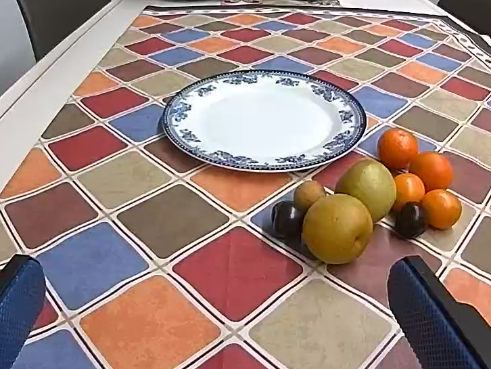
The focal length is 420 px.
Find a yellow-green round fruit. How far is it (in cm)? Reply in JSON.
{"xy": [339, 225], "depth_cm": 26.3}
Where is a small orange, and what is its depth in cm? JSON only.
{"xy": [441, 204], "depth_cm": 29.3}
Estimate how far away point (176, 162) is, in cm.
39.9
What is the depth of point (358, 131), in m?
0.408
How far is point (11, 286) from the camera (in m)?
0.088
